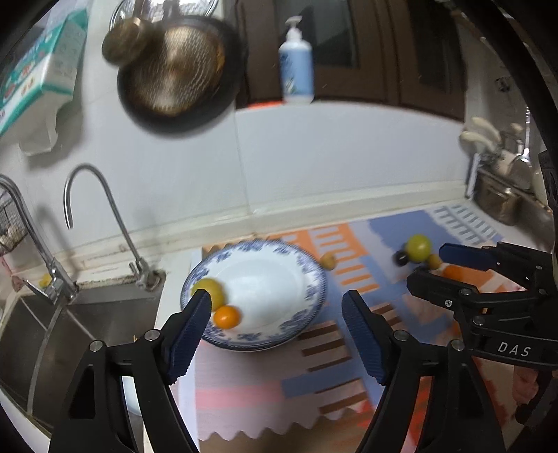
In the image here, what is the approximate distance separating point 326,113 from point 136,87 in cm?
33.8

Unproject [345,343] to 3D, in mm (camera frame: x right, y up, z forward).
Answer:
(84, -129, 229)

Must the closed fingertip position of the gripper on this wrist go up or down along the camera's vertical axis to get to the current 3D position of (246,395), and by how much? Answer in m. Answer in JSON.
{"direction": "down", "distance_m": 0.138}

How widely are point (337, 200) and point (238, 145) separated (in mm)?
237

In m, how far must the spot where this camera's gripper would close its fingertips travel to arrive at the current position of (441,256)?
0.15

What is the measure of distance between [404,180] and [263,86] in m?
0.40

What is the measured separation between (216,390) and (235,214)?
0.32m

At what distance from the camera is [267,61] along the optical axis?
0.32m

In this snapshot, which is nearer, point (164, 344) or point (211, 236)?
point (164, 344)

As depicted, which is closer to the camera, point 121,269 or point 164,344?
point 164,344

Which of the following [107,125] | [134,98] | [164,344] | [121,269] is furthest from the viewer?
[121,269]

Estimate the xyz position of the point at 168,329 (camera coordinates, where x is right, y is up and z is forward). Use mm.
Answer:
(-45, -39, 75)

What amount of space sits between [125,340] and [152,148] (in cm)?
33.5

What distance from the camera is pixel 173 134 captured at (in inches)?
12.38

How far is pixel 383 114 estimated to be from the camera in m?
0.36

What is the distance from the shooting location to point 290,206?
0.44 m

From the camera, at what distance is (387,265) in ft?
1.08

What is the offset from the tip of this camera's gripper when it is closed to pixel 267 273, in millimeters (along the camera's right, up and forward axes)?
(-14, -25, 213)

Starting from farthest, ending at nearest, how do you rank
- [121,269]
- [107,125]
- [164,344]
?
[121,269]
[107,125]
[164,344]

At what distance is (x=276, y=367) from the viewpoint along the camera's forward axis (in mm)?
214

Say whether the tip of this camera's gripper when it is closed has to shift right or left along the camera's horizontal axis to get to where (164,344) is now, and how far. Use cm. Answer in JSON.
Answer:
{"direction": "left", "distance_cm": 4.3}

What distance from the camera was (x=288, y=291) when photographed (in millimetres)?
306

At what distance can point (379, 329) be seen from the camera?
76 mm

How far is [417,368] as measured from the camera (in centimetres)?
5.0

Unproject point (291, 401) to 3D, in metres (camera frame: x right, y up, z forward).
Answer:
(0.015, -0.174, 0.176)

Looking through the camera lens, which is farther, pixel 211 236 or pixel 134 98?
pixel 211 236

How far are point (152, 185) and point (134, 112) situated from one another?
5.84 inches
